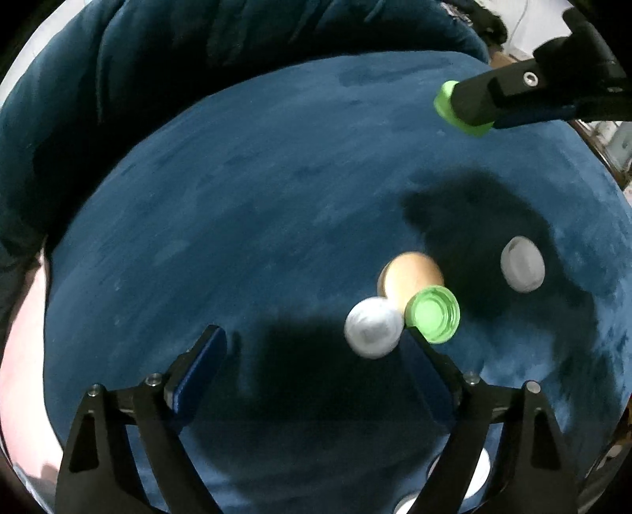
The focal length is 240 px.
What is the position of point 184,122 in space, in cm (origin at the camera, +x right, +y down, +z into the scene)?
(-18.3, -19.8, 26.4)

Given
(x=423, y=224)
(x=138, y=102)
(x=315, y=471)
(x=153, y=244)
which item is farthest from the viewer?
(x=138, y=102)

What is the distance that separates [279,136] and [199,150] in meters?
0.094

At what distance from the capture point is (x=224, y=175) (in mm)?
205

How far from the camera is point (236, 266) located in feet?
0.519

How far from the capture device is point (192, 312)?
14.5 cm

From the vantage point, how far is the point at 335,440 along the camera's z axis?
10.3 cm

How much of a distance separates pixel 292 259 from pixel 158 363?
11.7cm

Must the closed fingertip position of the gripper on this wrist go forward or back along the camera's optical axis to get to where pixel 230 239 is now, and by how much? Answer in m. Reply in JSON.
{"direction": "forward", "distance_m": 0.040}

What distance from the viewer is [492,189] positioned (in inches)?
6.46

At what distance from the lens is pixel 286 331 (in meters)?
0.134

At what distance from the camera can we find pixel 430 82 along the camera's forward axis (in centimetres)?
26.4

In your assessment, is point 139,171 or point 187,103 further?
point 187,103

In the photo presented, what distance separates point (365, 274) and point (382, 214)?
0.049 m

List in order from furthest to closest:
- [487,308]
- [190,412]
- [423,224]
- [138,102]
1. [138,102]
2. [423,224]
3. [487,308]
4. [190,412]

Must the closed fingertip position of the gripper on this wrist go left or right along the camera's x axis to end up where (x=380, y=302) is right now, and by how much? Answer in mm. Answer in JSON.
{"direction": "right", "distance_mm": 34}

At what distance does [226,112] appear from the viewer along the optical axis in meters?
0.259

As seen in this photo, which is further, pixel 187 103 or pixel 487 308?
pixel 187 103

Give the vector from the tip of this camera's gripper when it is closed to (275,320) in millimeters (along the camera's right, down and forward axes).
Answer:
(-23, -2, 7)

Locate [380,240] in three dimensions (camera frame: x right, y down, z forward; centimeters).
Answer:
(4.3, -1.5, 15.5)

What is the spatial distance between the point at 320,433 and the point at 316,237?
121 millimetres

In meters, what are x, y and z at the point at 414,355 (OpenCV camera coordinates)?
(0.043, 0.040, 0.094)

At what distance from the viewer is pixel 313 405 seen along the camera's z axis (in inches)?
4.45

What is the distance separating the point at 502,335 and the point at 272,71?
1.483 feet

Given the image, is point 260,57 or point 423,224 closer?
point 423,224

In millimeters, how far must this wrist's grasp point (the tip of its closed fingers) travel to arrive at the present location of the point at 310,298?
18

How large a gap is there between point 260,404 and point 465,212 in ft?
0.622
